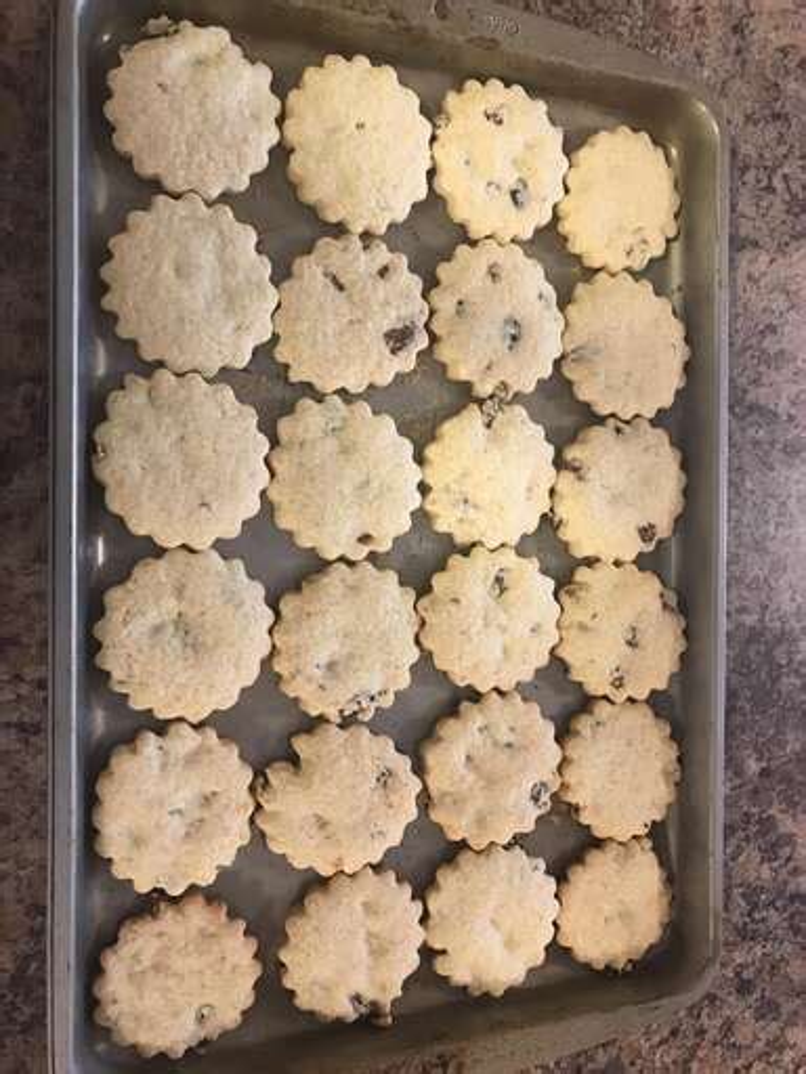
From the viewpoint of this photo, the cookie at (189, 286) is 0.646 metres away.
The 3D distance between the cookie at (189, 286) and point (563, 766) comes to 0.241 metres.
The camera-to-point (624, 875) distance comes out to 0.709 metres.
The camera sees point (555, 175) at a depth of 0.705 metres.
